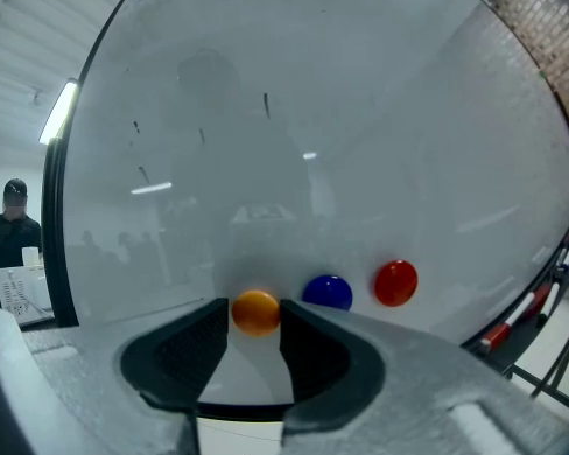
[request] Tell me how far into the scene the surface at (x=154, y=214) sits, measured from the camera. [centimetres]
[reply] It's roughly 10 centimetres from the lens.
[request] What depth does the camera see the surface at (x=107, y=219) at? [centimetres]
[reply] About 10 centimetres from the camera.
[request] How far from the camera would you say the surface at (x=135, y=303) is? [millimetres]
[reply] 104 millimetres from the camera.
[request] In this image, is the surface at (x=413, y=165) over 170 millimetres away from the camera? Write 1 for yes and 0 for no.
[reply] 0
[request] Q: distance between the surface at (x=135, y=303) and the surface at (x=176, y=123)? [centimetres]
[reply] My estimate is 15 centimetres.
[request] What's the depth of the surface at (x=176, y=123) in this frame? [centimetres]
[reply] The depth is 11 centimetres.
